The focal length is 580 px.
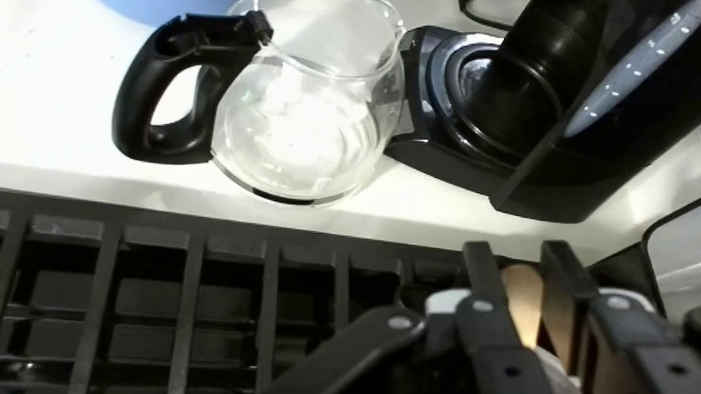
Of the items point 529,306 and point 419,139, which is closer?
point 529,306

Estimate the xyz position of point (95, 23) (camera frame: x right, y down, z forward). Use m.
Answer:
(-0.207, -0.142, 0.510)

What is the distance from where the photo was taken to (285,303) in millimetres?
425

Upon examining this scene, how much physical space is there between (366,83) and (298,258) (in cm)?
13.2

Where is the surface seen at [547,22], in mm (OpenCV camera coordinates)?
(185, -164, 540)

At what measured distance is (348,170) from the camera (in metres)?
0.498

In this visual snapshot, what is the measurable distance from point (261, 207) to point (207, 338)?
10.9cm

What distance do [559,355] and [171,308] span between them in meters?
0.321

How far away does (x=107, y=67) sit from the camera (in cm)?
49.2

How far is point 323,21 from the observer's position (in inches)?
15.77

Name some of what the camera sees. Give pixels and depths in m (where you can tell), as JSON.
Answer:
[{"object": "wooden utensil", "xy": [524, 305]}, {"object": "black coffee maker", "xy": [639, 80], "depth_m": 0.390}, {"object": "glass carafe", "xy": [305, 112]}, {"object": "blue bowl", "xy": [137, 1], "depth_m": 0.489}]

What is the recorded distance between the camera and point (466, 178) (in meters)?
0.527

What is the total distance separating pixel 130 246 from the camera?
0.398m

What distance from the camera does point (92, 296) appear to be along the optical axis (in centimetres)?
36.3

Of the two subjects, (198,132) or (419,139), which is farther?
(419,139)

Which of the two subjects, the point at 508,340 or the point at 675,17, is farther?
the point at 675,17

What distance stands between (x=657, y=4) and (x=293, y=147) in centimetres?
29.1

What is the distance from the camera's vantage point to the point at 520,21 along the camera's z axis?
56.3cm
